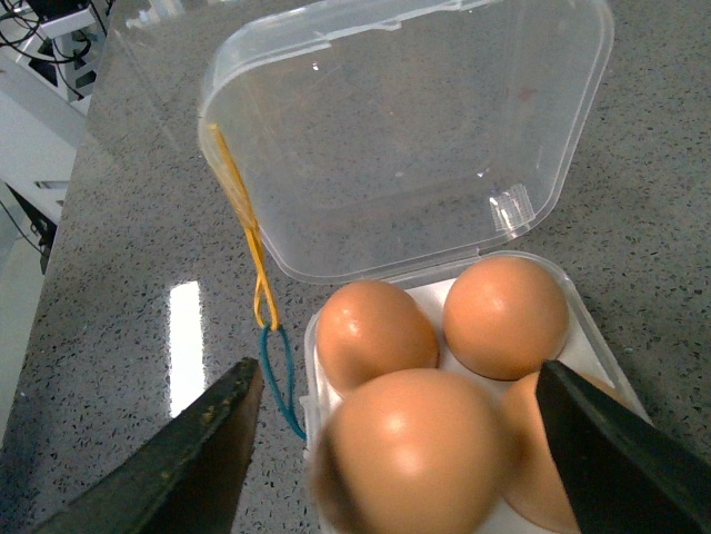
side shift to align with the orange-brown egg at x=418, y=456 (cm; use signs: + is right): 0.5
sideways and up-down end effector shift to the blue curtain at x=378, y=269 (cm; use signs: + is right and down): Blue curtain not visible
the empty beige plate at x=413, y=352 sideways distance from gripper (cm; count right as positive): Not found
